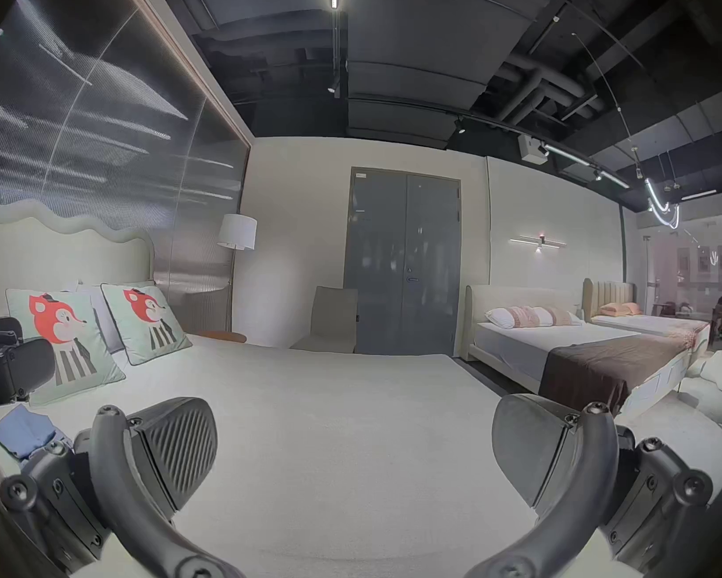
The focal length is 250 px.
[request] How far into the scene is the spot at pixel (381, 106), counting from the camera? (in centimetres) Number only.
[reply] 224.3
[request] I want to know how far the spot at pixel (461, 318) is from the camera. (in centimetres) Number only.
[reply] 305.8
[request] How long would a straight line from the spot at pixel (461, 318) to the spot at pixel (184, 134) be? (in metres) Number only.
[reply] 3.591
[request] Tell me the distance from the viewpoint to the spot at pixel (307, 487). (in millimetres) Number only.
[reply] 395
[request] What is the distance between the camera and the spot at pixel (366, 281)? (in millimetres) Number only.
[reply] 2974
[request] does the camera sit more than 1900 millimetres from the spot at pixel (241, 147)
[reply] Yes
